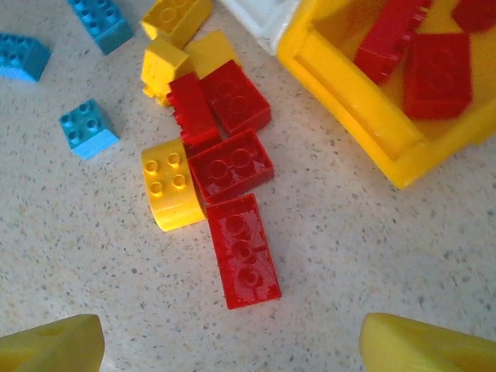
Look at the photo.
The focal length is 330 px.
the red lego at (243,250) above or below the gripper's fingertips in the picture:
above
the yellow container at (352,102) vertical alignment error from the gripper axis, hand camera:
up 4.2 centimetres
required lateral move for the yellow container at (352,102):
right
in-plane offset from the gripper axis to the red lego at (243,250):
right 0.9 centimetres, then down 3.8 centimetres
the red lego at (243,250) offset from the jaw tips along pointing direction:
9.7 centimetres
